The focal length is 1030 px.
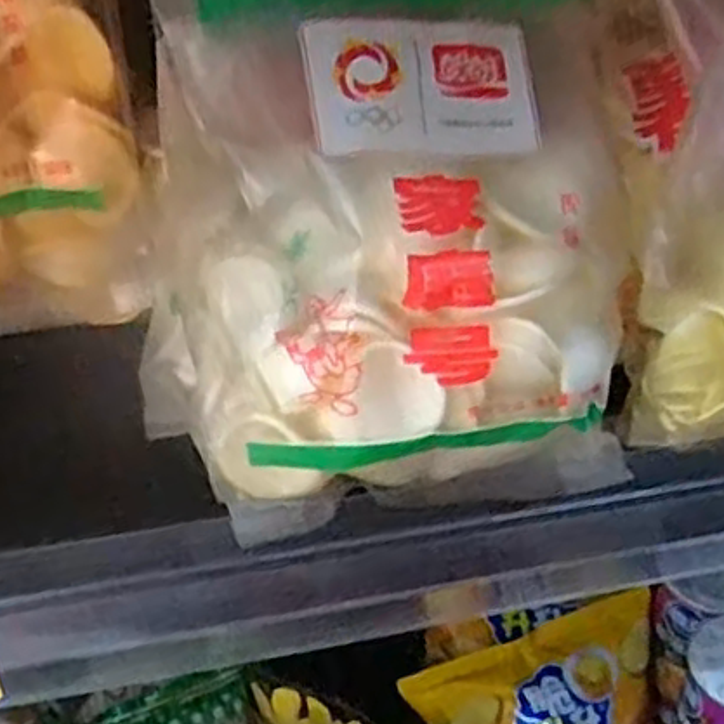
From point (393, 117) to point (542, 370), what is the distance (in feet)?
0.339

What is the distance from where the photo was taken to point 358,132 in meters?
0.367

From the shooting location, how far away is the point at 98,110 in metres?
0.462

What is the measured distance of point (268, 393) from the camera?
1.254 feet

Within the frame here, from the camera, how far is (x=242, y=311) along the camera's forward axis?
38.8 centimetres

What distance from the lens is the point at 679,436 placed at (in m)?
0.432

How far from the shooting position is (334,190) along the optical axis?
36.6 cm

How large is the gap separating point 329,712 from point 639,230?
0.355 metres

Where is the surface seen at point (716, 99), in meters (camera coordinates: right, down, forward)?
(0.127, -0.092, 0.372)

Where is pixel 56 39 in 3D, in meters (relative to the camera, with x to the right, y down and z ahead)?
(-0.123, -0.128, 0.451)

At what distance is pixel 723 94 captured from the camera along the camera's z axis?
0.373 meters

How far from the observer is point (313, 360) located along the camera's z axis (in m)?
0.373

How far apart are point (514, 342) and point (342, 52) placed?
0.115 m

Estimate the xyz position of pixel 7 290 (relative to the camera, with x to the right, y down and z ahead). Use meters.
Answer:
(-0.166, -0.031, 0.509)

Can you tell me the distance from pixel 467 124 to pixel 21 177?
20.7 cm

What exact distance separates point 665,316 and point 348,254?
0.130 meters

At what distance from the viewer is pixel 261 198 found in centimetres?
39.8

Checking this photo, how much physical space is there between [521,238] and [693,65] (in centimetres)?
8.7
